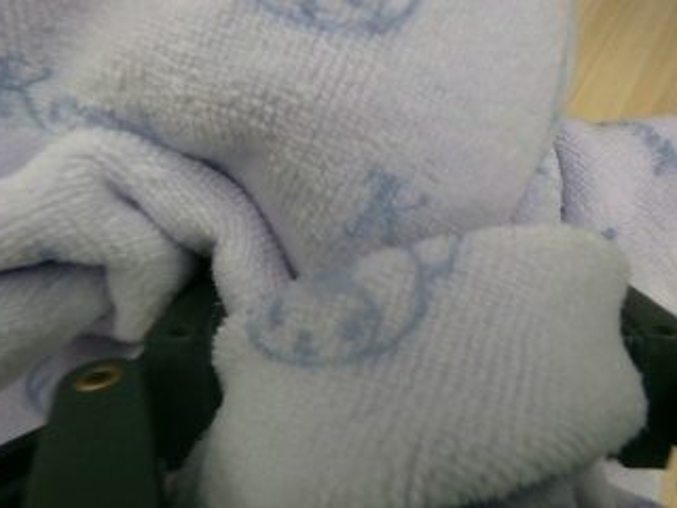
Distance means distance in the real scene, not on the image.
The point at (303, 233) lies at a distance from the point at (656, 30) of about 19.6 centimetres.
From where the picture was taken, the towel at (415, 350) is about 5.8 centimetres away.
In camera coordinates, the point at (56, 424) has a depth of 6.1 centimetres.
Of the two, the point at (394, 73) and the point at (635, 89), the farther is the point at (635, 89).
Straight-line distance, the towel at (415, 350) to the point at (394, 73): 4.1 centimetres.
